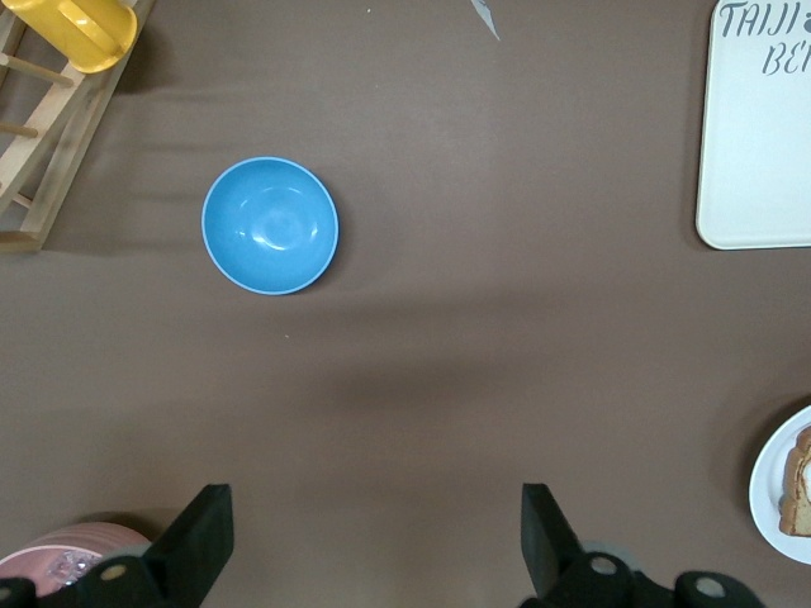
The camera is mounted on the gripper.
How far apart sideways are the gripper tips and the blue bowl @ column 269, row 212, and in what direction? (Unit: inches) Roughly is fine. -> 5 in left.
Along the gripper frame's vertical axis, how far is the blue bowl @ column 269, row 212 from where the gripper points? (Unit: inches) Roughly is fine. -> 5 in up.
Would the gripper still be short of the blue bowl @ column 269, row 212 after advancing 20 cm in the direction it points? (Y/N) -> Y
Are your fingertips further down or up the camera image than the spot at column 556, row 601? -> Up.
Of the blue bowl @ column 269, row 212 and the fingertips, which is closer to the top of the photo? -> The blue bowl @ column 269, row 212.
